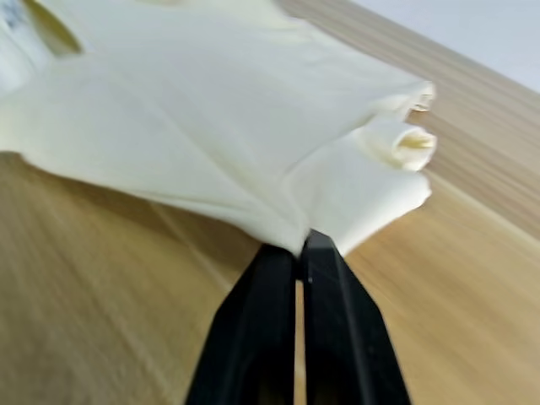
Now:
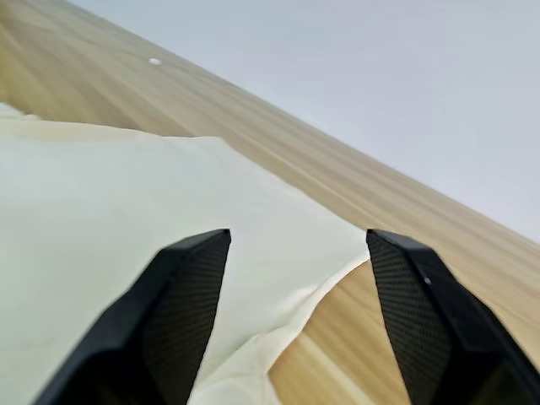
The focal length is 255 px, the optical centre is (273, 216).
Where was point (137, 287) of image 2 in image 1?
on the gripper
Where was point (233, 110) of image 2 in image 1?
out of view
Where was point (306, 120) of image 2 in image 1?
out of view
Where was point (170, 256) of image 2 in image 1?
on the gripper
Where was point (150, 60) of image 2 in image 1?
out of view
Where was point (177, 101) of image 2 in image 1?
out of view
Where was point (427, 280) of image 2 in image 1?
on the gripper
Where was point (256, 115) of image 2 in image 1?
out of view
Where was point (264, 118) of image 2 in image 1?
out of view
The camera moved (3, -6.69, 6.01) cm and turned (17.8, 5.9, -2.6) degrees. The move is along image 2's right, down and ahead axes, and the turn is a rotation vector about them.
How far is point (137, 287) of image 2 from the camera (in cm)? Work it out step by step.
Match in image 1: it moves with the camera, so can't triangulate
Depth by eye: about 6.0 cm
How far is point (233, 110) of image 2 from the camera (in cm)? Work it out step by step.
Match in image 1: out of view, so can't triangulate
Depth by eye: about 52.4 cm
